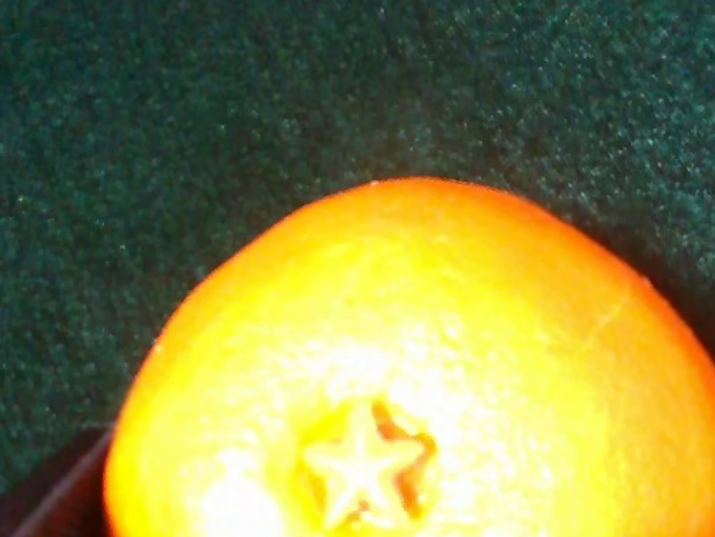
Input: How far is the surface at (20, 234) to the surface at (57, 289) (cm)?
Output: The distance is about 1.3 centimeters.
Input: Any idea how far the surface at (211, 23) is from the surface at (14, 109) (cm)?
Output: I get 4.1 centimeters.
Input: I'd like the distance from the camera to the surface at (388, 262). (Unit: cm)
Output: The camera is 9.2 centimeters from the surface at (388, 262).
Input: the surface at (294, 336) or the surface at (211, 23) nearer to camera
Output: That's the surface at (294, 336).
Input: Does the surface at (14, 109) fall at a range of less than 10 centimeters from the camera? Write 1 for yes and 0 for no.
Output: 0
Input: For this image, determine the depth of the surface at (317, 279). (Unit: cm)
Output: About 9.3 centimeters.
Input: Estimate the distance from the camera to the surface at (57, 289). (Unit: cm)
Output: The camera is 15.9 centimeters from the surface at (57, 289).
